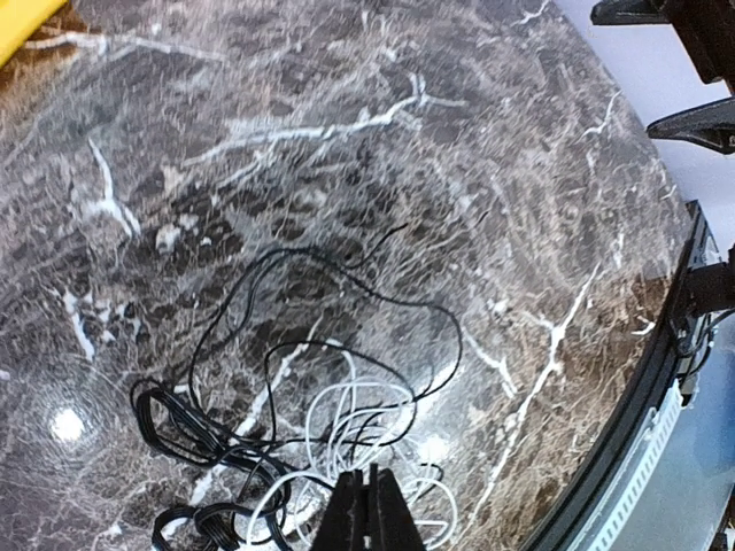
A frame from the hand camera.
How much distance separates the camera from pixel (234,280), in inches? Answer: Estimated at 8.3 inches.
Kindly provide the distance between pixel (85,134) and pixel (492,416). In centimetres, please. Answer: My estimate is 32.4 centimetres.
